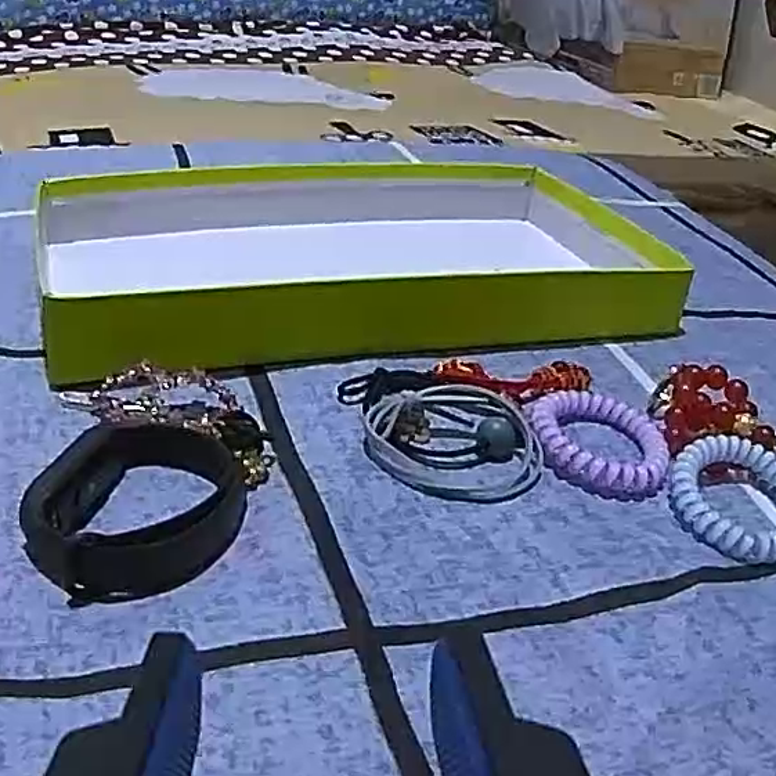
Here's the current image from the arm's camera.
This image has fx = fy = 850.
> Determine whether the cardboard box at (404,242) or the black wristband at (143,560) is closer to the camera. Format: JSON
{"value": "black wristband"}
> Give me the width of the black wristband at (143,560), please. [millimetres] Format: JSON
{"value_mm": 61}
